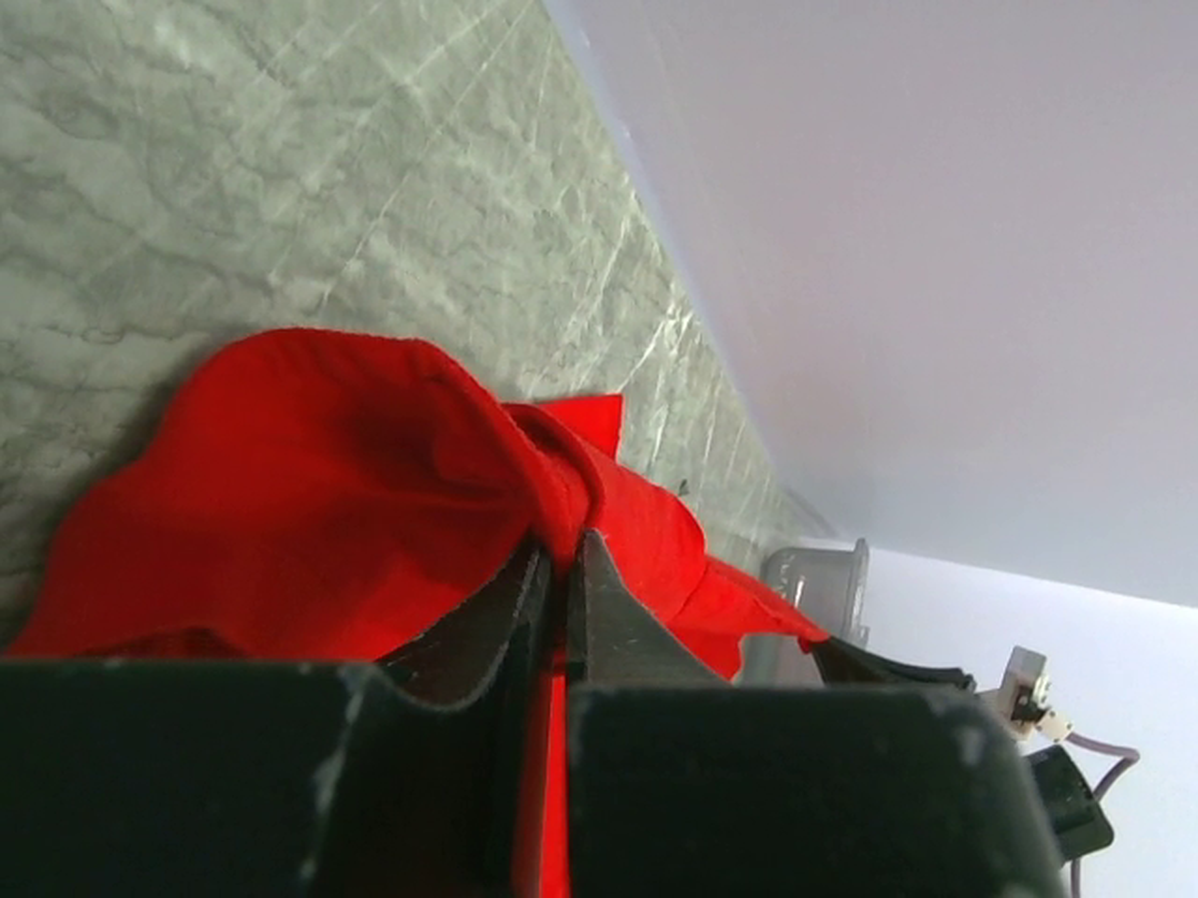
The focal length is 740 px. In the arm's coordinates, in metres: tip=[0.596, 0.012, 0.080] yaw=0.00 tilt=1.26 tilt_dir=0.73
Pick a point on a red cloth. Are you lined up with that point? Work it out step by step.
Red cloth: pixel (330, 485)
Spot straight below the gripper: (463, 525)
Gap right in the image ~ -0.012 m
Gap up in the image ~ 0.009 m
Image right, in the arm's axes = (cos(yaw), sin(yaw)) = (cos(0.00), sin(0.00)) = (1.000, 0.000)
Image up, in the arm's axes = (-sin(yaw), cos(yaw)) = (0.000, 1.000)
Move = gap right * image right + gap up * image up = -0.012 * (1.000, 0.000) + 0.009 * (0.000, 1.000) = (-0.012, 0.009) m
New position = tip + move = (0.596, 0.012) + (-0.012, 0.009) = (0.584, 0.021) m
Length of the move = sqrt((-0.012)**2 + 0.009**2) = 0.015 m
Lined up (within 0.02 m)? 0.015 < 0.02, so yes
